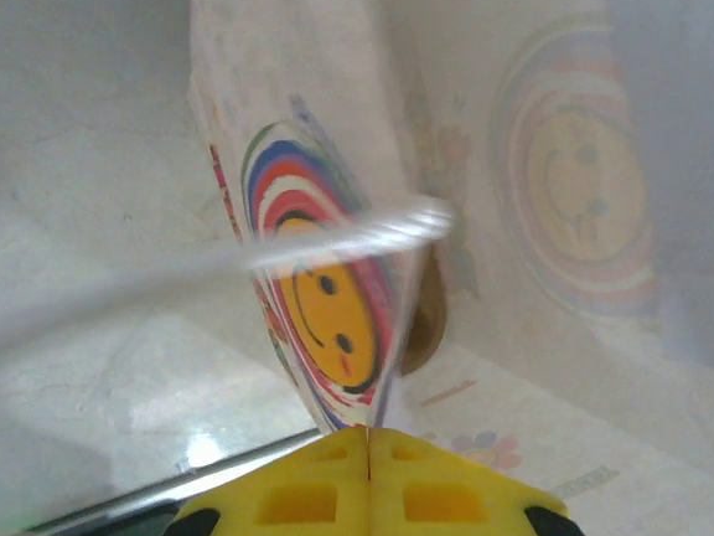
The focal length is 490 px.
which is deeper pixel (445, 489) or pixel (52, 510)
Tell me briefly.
Farther: pixel (52, 510)

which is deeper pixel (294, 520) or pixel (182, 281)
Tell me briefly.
Farther: pixel (182, 281)

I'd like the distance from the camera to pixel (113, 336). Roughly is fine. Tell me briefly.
Its depth is about 12 in.

